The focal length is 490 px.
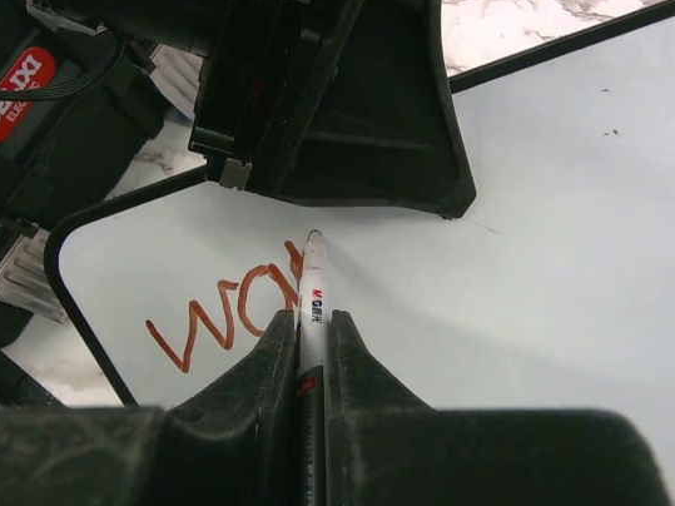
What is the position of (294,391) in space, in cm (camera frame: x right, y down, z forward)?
(-0.7, 2.4, 8.6)

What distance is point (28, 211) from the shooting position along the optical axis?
14.76 inches

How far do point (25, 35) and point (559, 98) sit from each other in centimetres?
36.1

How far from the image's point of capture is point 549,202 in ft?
0.593

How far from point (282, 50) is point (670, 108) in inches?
5.41

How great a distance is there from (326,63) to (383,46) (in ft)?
0.075

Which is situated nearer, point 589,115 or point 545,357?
point 589,115

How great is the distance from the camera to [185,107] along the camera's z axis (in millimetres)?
469

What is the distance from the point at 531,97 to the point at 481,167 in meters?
0.028

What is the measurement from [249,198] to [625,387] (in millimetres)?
173

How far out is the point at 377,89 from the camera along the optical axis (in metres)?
0.138

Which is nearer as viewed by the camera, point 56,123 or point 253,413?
point 253,413

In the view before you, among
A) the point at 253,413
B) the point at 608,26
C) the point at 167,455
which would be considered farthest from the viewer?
the point at 608,26

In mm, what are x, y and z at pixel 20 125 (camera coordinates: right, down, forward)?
(-235, -94, 362)

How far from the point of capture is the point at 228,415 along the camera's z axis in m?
0.073

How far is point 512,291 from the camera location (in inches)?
7.56

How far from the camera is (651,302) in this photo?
0.191 meters

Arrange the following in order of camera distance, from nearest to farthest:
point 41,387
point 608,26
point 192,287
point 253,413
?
point 253,413 < point 608,26 < point 192,287 < point 41,387

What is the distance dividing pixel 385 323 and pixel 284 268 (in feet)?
0.150

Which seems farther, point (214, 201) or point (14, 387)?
point (14, 387)

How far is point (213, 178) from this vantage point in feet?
0.414

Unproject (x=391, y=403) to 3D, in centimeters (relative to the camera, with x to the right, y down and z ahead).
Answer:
(0.9, 2.5, 8.1)

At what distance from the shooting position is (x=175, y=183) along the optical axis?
0.182 metres
